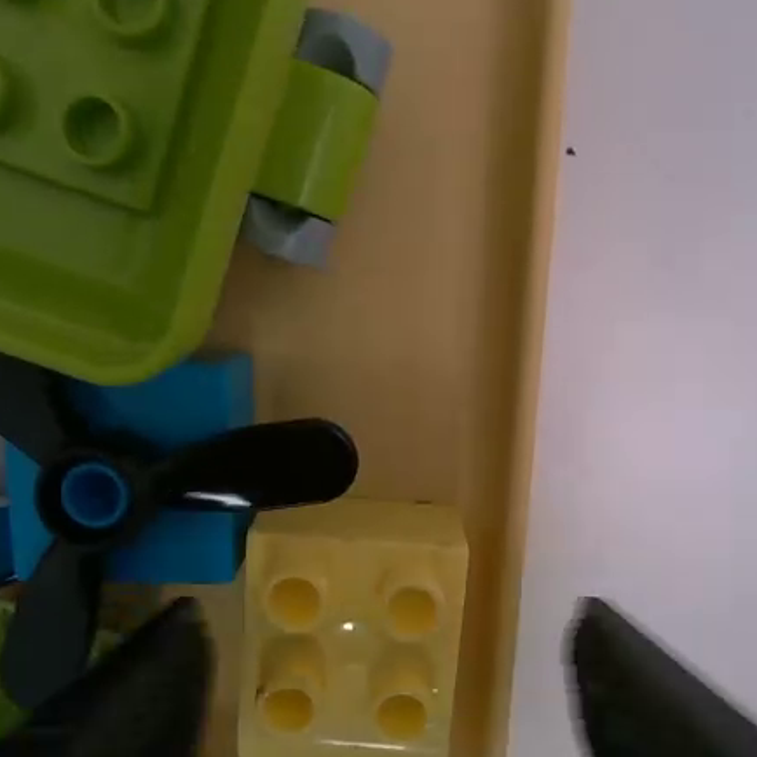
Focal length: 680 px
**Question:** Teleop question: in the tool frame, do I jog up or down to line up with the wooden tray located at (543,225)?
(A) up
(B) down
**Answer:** A

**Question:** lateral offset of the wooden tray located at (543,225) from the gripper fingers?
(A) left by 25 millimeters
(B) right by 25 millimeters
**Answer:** B

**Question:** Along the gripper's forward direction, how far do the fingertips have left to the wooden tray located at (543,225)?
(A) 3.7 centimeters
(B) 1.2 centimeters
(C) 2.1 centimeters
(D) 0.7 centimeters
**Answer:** A

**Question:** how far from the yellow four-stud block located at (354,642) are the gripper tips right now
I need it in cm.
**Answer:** 0.6 centimeters.

